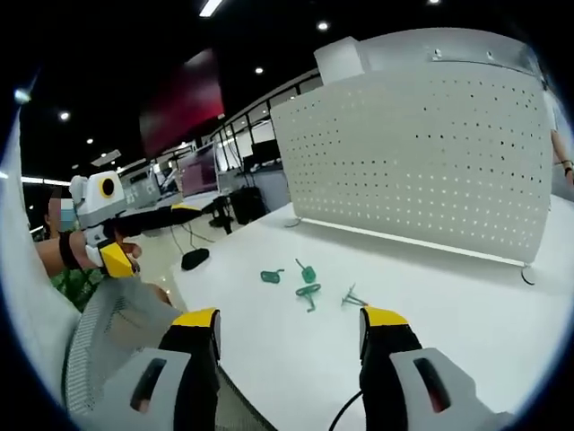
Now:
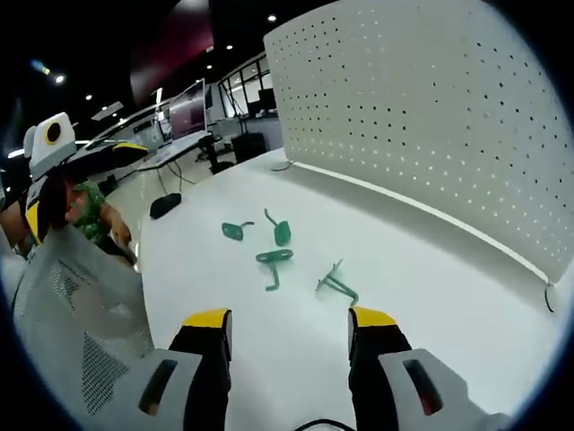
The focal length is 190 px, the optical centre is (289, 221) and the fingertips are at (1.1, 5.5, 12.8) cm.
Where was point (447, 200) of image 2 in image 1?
[434, 233]
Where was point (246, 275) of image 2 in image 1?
[288, 306]
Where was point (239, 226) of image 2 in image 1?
[275, 273]
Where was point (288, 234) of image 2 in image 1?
[313, 275]
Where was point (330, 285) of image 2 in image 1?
[350, 302]
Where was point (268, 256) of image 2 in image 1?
[304, 290]
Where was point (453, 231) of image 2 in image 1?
[443, 255]
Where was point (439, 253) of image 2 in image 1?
[434, 273]
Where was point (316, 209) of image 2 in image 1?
[329, 255]
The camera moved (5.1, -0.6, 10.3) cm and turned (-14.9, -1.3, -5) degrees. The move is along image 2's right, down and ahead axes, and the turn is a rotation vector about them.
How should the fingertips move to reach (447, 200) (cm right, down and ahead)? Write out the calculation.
Match in image 1: (434, 233)
Lens distortion: too large to triangulate
Estimated depth ≈ 21.9 cm
Right of the camera ≈ 24.4 cm
Down from the camera ≈ -3.3 cm
Offset = (right, down, depth) - fingertips = (24.4, -3.3, 21.9) - (1.1, 5.5, 12.8) = (23.3, -8.8, 9.1) cm
Between the fingers? no
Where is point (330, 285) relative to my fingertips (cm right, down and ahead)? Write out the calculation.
Match in image 1: (350, 302)
Lens distortion: too large to triangulate
Estimated depth ≈ 19.3 cm
Right of the camera ≈ 4.3 cm
Down from the camera ≈ 6.9 cm
Offset = (right, down, depth) - fingertips = (4.3, 6.9, 19.3) - (1.1, 5.5, 12.8) = (3.2, 1.4, 6.5) cm
Between the fingers? no
